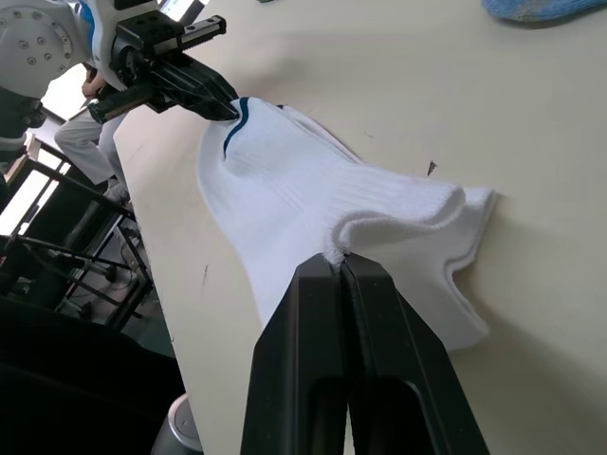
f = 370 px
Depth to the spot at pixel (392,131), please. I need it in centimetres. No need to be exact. about 18 centimetres
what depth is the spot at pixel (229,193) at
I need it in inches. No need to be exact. about 9 inches
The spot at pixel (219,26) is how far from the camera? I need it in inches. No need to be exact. about 12 inches
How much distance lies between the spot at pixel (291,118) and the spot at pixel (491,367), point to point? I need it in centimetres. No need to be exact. about 17 centimetres
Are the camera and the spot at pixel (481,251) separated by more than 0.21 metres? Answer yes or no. no
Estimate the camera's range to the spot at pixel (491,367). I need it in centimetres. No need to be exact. about 11 centimetres
